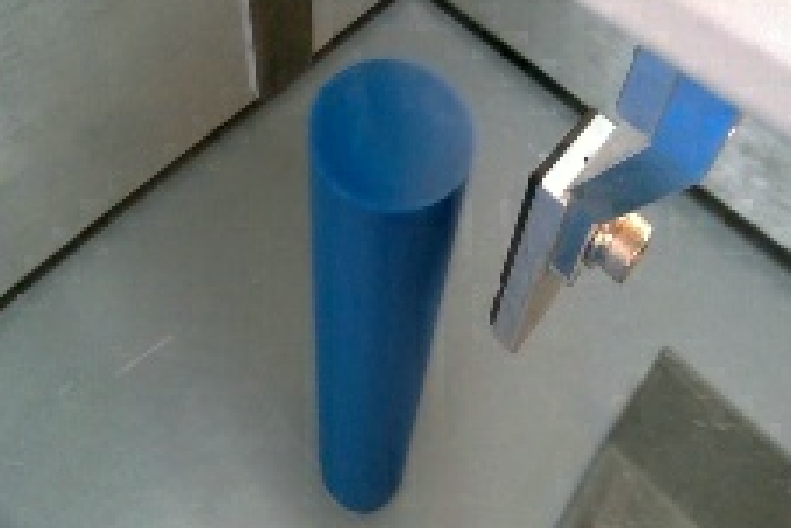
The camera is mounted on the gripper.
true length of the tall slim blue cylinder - 15 centimetres.
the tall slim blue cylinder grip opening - 3 centimetres.
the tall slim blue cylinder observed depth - 13 centimetres.
